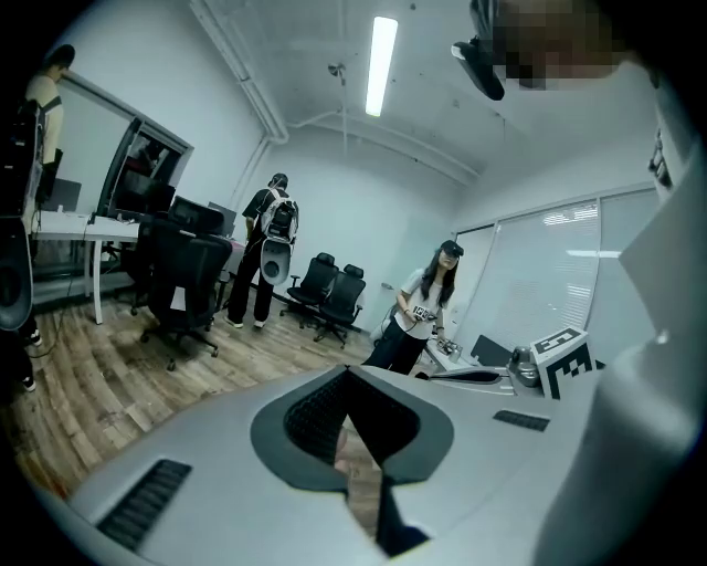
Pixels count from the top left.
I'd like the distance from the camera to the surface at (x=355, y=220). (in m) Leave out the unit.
2.78
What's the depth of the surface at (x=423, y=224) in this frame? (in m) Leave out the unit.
2.77
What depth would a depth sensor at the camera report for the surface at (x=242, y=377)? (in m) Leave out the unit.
1.08
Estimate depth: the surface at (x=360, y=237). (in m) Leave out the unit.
2.81
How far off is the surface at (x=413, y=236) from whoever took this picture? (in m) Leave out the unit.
2.79
